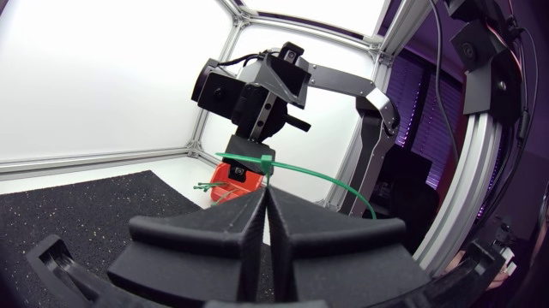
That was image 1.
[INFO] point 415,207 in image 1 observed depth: 1.039 m
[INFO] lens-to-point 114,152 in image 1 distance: 0.534 m
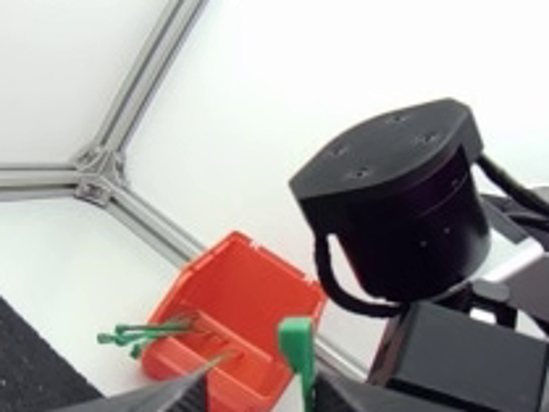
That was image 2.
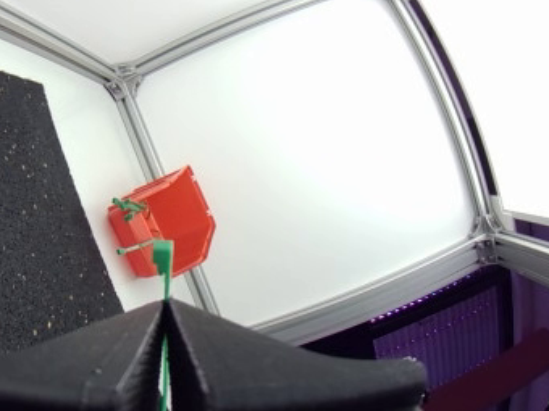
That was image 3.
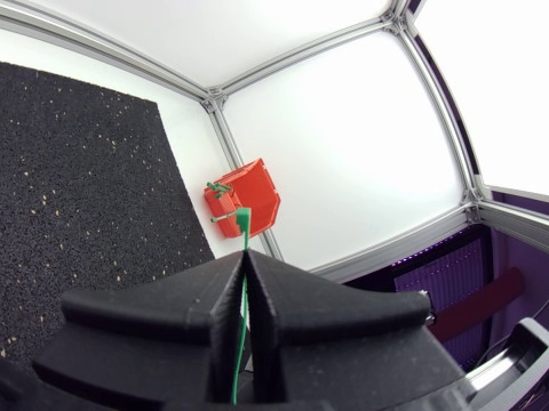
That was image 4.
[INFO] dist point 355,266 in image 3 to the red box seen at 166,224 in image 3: 0.461 m
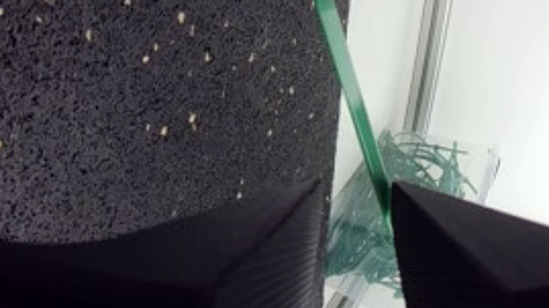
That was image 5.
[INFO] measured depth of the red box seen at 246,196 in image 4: 0.777 m
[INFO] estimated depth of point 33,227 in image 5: 0.172 m
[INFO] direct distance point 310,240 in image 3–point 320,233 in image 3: 0.030 m
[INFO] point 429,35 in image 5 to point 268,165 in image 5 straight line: 0.486 m
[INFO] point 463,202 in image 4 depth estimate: 0.740 m
